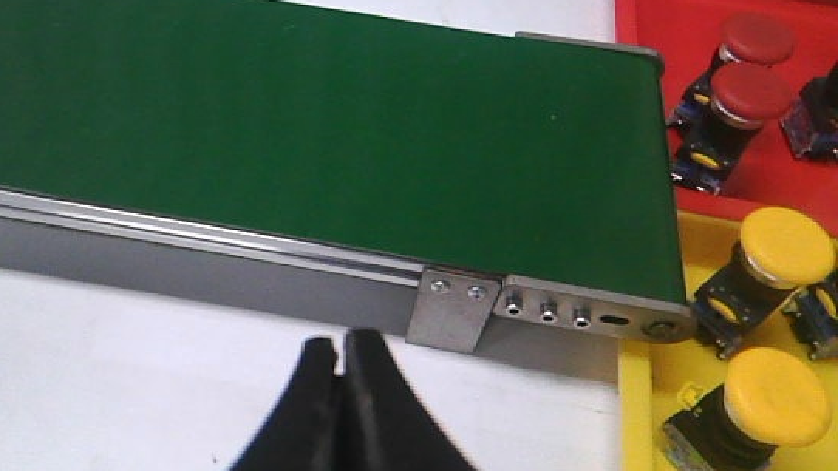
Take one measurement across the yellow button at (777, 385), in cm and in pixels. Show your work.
True size: about 3.5 cm
Edge pixels: (777, 349), (777, 443)
Size in the image = 443 - 349 = 94 px
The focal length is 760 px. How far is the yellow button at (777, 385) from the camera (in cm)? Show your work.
Depth = focal length * true size / size in the image = 760 * 3.5 / 94 = 28.3 cm
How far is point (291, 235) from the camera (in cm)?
32.1
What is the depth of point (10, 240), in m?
0.36
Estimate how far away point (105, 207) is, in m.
0.33
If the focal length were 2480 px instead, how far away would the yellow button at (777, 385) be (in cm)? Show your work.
Depth = focal length * true size / size in the image = 2480 * 3.5 / 94 = 92.3 cm
